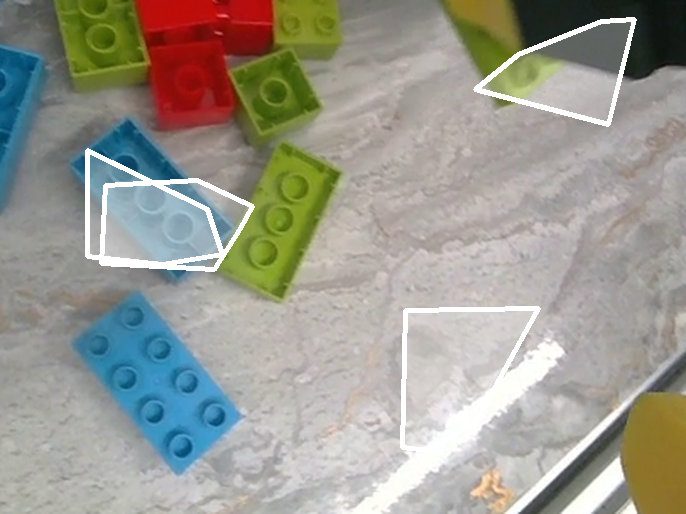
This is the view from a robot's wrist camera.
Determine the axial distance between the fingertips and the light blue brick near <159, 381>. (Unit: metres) 0.122 meters
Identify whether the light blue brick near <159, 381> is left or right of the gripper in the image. left
